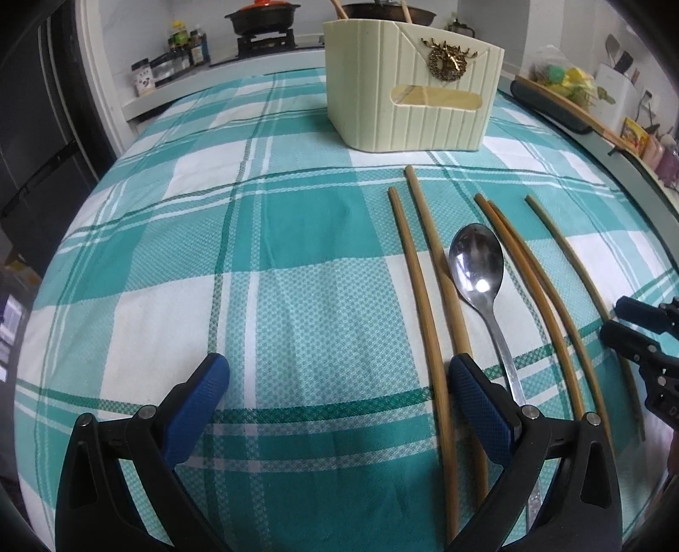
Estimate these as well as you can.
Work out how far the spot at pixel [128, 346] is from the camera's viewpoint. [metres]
Close to 0.113 m.
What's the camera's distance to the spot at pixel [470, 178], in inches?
The spot at pixel [470, 178] sits about 7.7 in away.
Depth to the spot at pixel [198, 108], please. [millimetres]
367 mm.
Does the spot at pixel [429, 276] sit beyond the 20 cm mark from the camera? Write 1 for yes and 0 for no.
0
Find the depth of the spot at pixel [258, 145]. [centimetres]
Looks like 23.1 cm.
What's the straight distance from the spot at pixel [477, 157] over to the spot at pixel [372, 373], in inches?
About 9.5 in.
